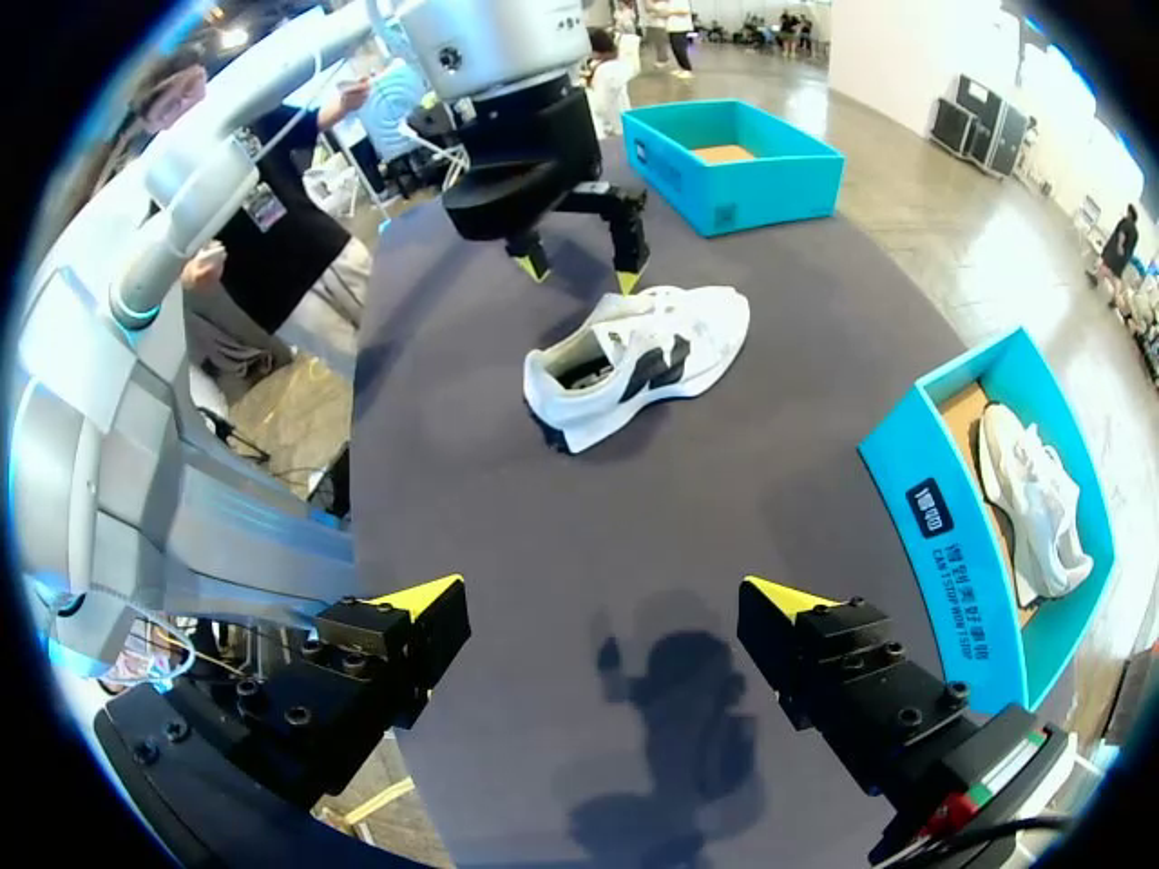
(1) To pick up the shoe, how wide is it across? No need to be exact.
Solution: 132 millimetres
